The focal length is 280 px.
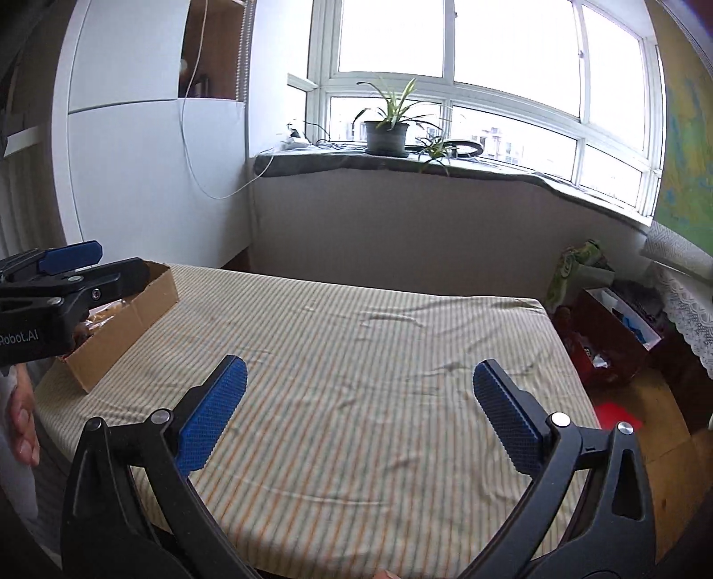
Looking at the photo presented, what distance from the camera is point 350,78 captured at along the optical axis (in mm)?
1206

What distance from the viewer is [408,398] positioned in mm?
276

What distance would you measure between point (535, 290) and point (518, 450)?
3.148 feet

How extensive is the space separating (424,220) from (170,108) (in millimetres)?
757

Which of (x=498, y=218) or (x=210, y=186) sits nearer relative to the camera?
(x=210, y=186)

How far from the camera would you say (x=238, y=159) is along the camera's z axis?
0.76 meters

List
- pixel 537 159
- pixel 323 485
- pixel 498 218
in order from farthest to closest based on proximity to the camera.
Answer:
pixel 537 159 → pixel 498 218 → pixel 323 485

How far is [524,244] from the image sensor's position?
0.76m

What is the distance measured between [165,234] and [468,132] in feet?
4.87

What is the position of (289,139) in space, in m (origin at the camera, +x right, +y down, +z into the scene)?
(-0.285, -0.595, 1.017)

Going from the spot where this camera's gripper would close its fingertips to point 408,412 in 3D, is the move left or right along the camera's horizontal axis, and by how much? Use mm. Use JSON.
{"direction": "right", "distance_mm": 51}

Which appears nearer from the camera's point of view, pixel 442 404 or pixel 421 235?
pixel 442 404

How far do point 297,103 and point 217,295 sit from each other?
122.8 centimetres

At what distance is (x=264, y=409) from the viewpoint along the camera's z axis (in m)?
0.25

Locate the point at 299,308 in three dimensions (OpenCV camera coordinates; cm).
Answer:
(-8.9, 4.1, 41.1)

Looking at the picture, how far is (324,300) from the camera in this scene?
0.43 meters

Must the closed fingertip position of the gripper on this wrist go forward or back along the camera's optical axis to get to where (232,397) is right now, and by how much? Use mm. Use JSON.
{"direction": "back", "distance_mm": 39}

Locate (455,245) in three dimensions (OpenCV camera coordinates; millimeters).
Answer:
(297, -112, 801)

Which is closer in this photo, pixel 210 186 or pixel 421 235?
pixel 210 186

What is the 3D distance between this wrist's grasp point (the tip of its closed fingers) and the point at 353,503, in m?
0.15

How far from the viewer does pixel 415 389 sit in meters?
0.29

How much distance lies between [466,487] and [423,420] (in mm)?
87

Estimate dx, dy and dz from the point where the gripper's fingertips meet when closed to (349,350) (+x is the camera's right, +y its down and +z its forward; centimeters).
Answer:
(-1.2, 5.1, 21.1)

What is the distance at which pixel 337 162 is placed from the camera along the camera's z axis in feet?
2.48

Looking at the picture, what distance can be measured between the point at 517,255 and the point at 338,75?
1.30m

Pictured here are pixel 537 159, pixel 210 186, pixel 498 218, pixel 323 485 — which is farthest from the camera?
pixel 537 159

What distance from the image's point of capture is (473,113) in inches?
47.49
